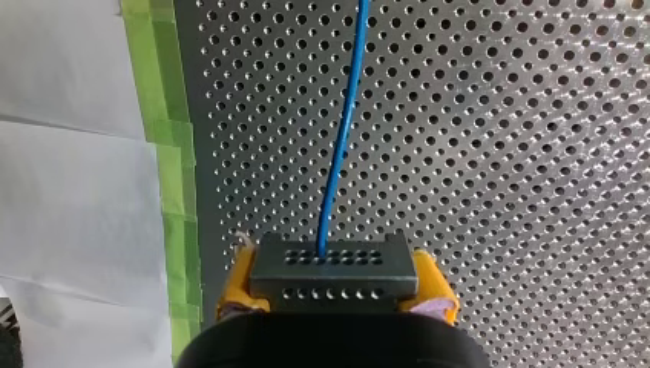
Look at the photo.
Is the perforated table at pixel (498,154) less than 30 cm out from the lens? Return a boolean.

false

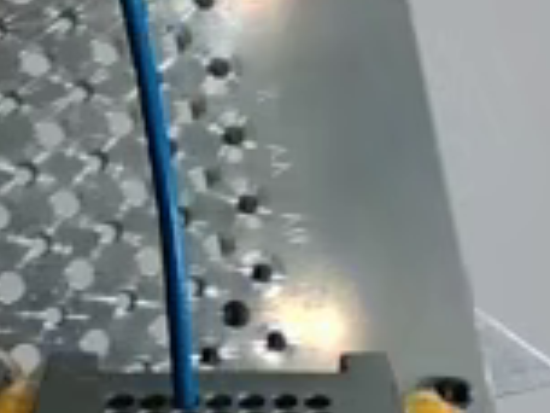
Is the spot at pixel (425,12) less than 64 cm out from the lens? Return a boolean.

true

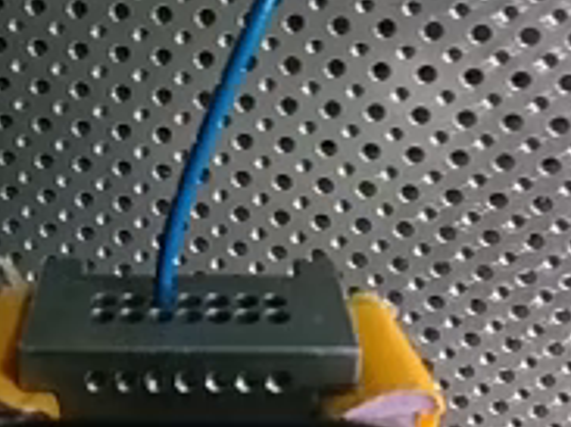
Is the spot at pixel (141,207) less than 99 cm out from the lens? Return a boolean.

true

